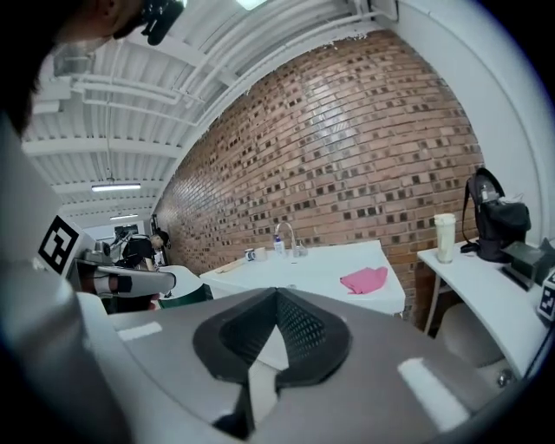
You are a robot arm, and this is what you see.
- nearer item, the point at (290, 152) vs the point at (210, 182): point at (290, 152)
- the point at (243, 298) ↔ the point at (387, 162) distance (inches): 34
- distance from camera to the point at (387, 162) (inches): 22
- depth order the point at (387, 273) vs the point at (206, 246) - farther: point at (206, 246)
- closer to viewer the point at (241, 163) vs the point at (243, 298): point at (243, 298)
